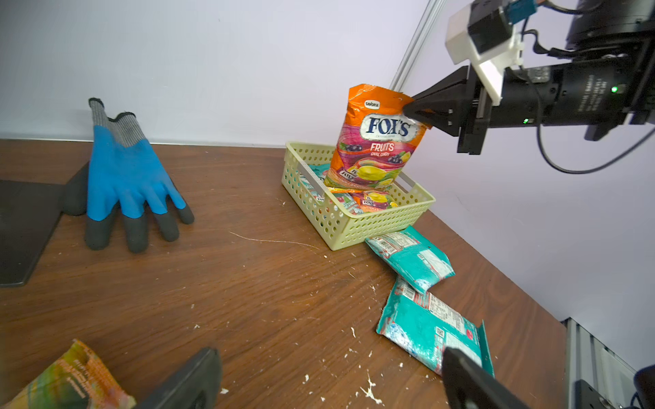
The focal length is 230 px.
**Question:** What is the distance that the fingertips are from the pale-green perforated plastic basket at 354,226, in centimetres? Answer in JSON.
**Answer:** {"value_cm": 28.8}

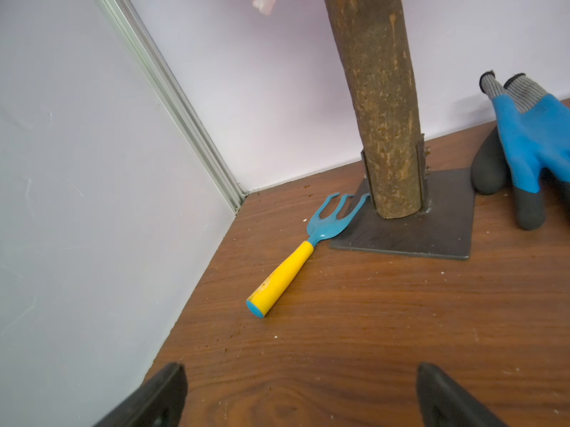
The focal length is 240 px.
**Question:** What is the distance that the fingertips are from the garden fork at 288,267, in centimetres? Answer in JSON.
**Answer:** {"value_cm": 19.1}

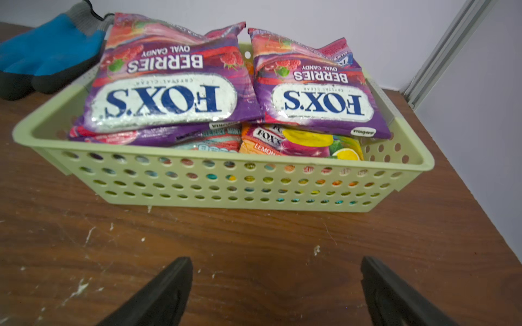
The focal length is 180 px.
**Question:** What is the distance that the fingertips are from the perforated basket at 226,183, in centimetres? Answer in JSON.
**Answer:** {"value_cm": 8.0}

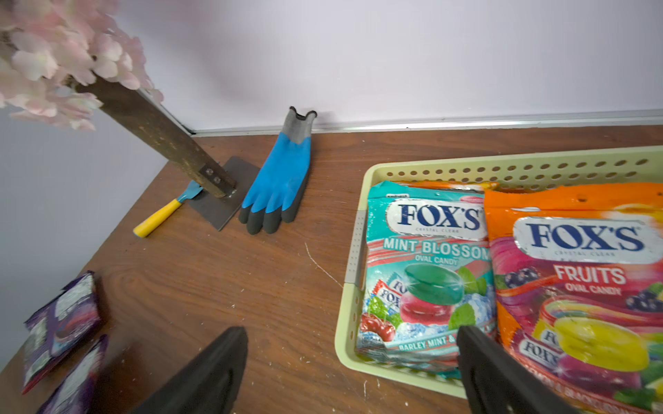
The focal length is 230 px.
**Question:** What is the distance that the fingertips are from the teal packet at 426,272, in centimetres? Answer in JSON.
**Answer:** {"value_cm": 14.4}

